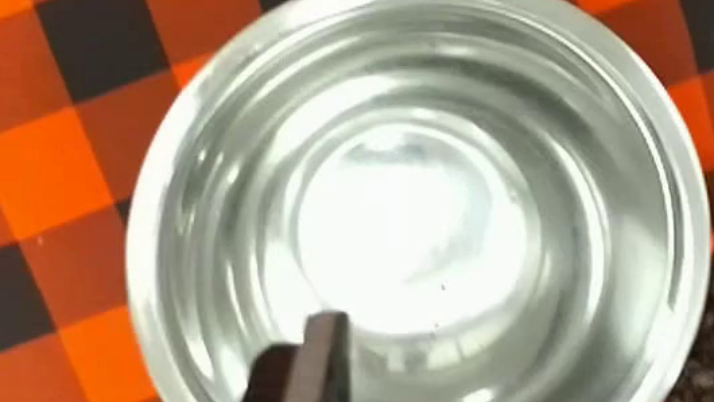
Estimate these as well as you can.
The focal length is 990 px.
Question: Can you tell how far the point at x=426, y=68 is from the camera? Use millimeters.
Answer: 334 millimeters.

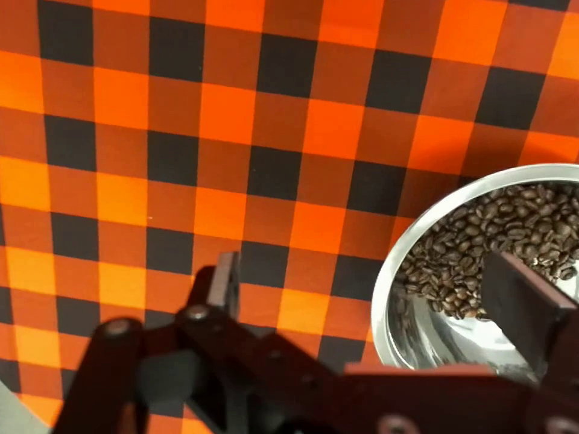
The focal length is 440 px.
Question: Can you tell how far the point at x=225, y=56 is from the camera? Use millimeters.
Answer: 315 millimeters.

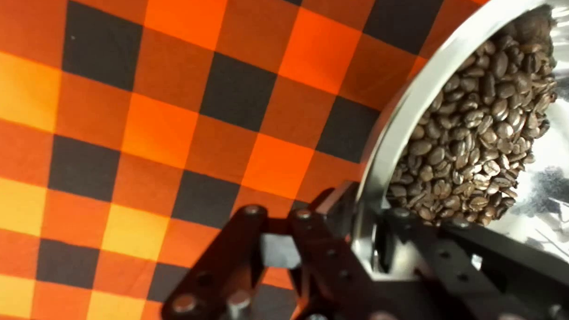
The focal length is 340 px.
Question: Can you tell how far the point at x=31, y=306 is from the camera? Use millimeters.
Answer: 270 millimeters.

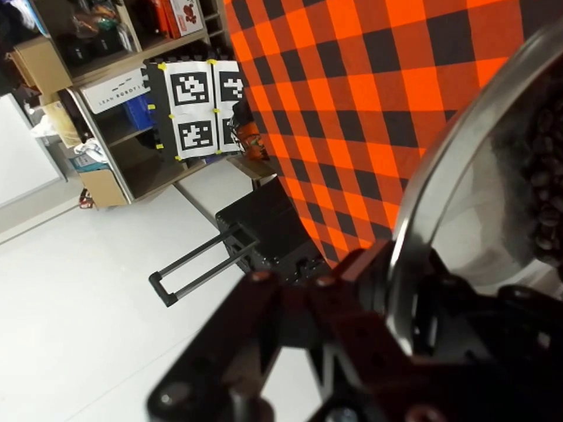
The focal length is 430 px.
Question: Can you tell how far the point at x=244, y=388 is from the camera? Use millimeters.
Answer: 87 millimeters.

